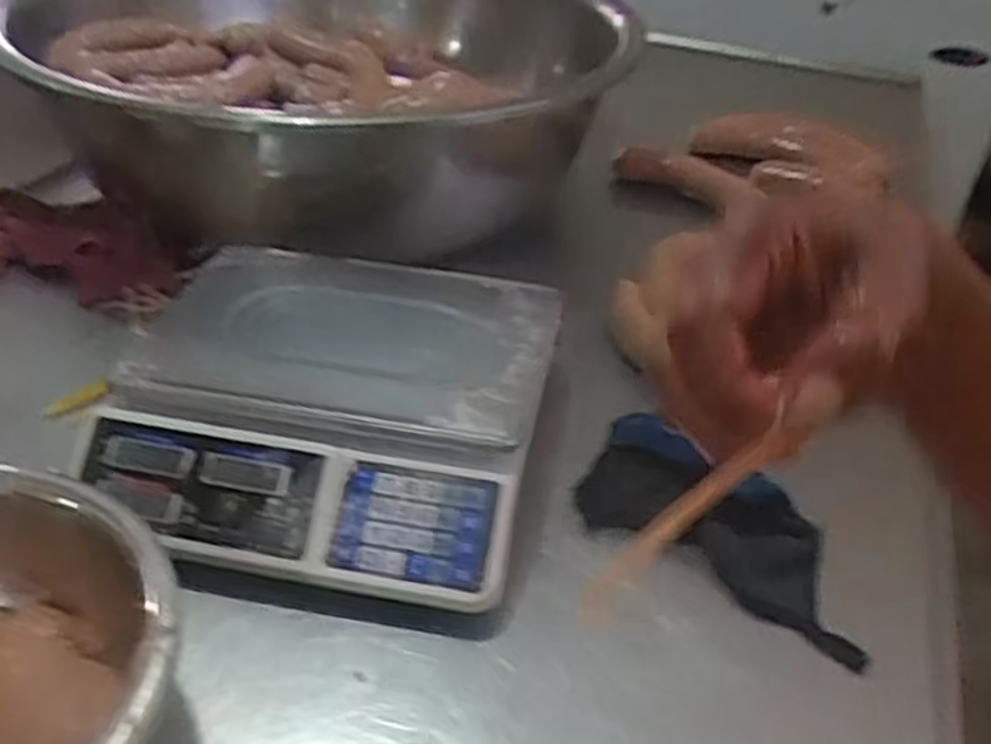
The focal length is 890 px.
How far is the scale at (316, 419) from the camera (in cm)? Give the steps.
Endpoints: (88, 419), (520, 498)
Real size ~ 36.0 cm
Size in pixels = sqrt((520 - 88)**2 + (498 - 419)**2) = 439 px
Depth = focal length * real size / size in pixels = 890 * 36.0 / 439 = 73.0 cm
